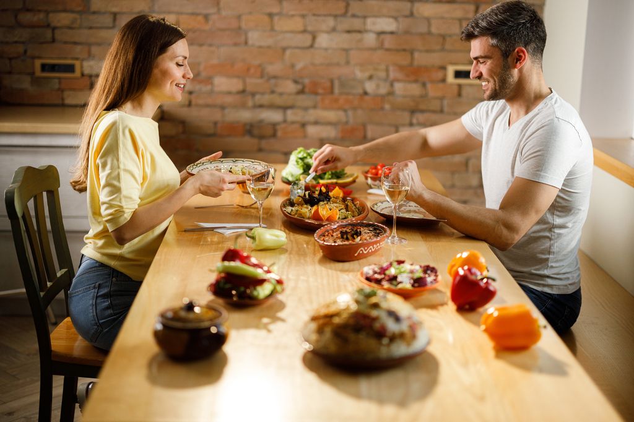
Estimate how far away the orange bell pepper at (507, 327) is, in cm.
119.4
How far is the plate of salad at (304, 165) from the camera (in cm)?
261.3
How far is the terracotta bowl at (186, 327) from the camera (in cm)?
111.6
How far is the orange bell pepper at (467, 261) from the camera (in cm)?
151.5
